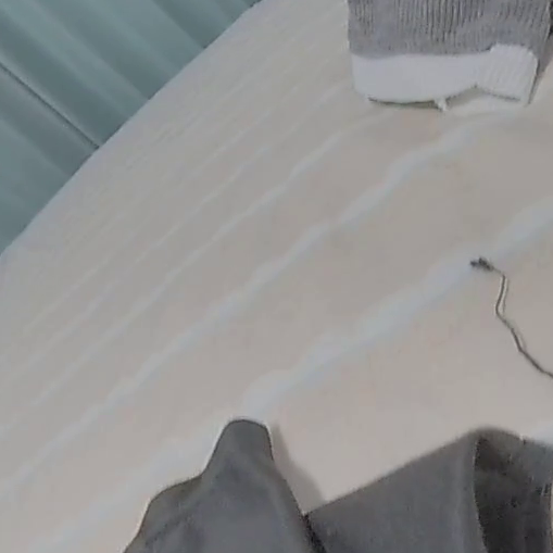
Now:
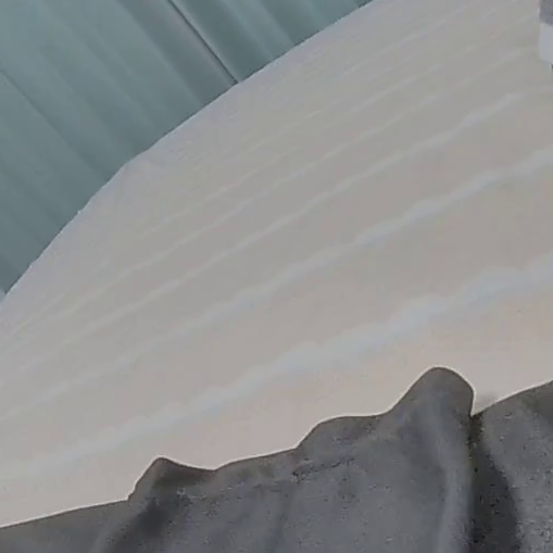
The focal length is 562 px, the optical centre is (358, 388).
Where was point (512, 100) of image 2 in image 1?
[335, 141]
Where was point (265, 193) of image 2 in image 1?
[126, 274]
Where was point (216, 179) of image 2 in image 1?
[83, 262]
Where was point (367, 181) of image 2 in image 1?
[213, 251]
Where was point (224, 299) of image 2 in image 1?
[100, 397]
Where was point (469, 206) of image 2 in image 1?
[303, 267]
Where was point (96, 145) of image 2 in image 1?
out of view
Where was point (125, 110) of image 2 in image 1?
out of view
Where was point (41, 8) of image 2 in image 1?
out of view
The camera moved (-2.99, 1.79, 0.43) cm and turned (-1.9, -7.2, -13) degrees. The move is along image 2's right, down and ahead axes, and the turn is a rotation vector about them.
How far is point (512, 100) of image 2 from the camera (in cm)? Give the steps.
In image 1: (335, 141)
Lens distortion: too large to triangulate
Estimated depth ≈ 29.2 cm
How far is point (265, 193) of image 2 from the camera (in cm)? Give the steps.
In image 1: (126, 274)
Lens distortion: too large to triangulate
Estimated depth ≈ 43.5 cm
